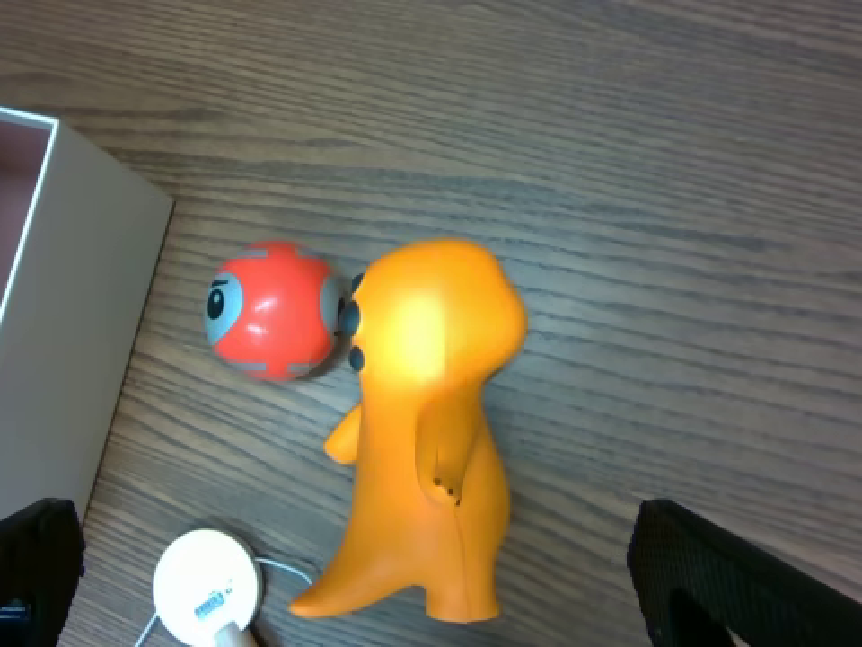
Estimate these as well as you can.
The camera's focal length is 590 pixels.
Horizontal centring requires the painted eye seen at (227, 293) to move toward the right.
Centring the red ball horizontally in the photo means moving it to the right.
